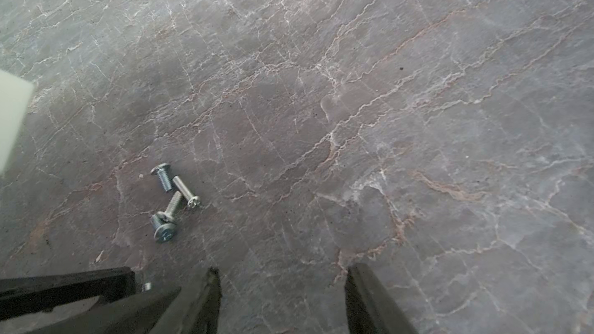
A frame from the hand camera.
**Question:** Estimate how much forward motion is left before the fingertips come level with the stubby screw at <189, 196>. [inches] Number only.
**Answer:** 2.6

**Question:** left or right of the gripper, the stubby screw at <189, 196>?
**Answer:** left

